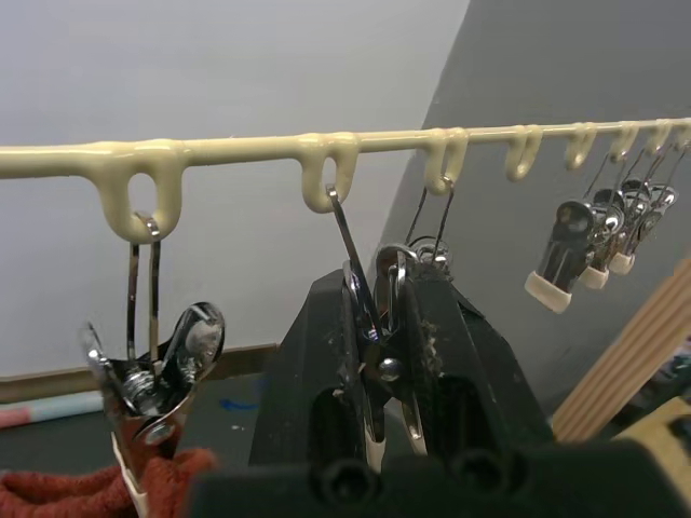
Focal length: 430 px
<question>Compared with the surface at 563,452, is the surface at 362,343 farther from the camera? Answer yes or no.</question>
<answer>Yes.</answer>
<question>what depth is the surface at 431,165 at
Report lengths in centimeters. Use a full sentence.</question>
<answer>The camera is separated from the surface at 431,165 by 12.4cm.</answer>
<question>Estimate the distance from the camera to the surface at 119,37. Report lengths in centimeters. Use a full sentence.</question>
<answer>The surface at 119,37 is at a depth of 58.3cm.</answer>
<question>Quick check: how far is the surface at 342,312 from the surface at 362,343 (centimeters)? Use a full sentence.</question>
<answer>The surface at 342,312 and the surface at 362,343 are 0.9cm apart.</answer>
<question>What's the camera depth reading for the surface at 309,350 (centimeters)? Use a full sentence.</question>
<answer>The surface at 309,350 has a depth from the camera of 7.2cm.</answer>
<question>How much distance separates the camera from the surface at 406,330 (centimeters)? Use a full sentence.</question>
<answer>In camera coordinates, the surface at 406,330 has a depth of 8.4cm.</answer>
